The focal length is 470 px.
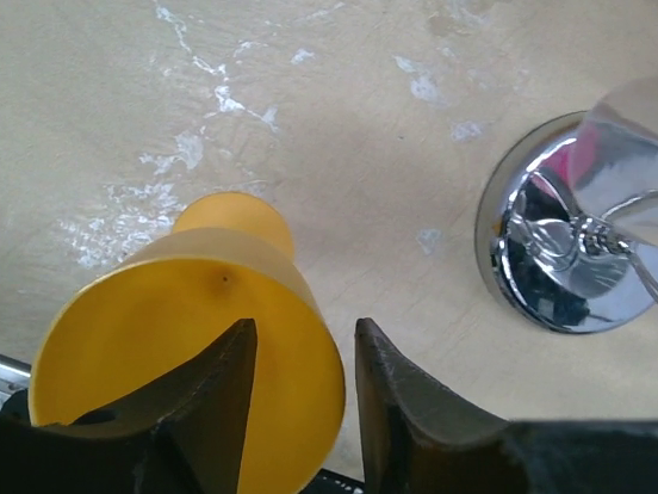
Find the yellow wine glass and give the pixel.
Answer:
[177,359]

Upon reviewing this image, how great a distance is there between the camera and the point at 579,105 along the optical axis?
0.29 meters

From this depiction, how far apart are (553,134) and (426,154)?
7.7 cm

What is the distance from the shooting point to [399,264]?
298 millimetres

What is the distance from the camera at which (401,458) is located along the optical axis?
0.06 metres

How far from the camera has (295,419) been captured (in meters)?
0.15

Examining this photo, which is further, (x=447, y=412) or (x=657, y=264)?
(x=657, y=264)

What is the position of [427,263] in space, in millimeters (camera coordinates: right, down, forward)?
(64, 10, 300)

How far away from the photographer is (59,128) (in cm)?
25.5

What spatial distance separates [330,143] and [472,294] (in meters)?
0.14

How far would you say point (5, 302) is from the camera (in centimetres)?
27.4

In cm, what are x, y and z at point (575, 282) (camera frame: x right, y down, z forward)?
(15.7, 2.2, 29.2)

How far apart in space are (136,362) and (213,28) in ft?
0.60

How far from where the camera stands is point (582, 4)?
27.2 cm

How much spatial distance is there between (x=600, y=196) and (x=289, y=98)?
188 mm

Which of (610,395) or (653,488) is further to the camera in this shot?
(610,395)

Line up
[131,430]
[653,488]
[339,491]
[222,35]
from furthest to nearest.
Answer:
[339,491] → [222,35] → [131,430] → [653,488]

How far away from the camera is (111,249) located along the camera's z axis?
0.898ft
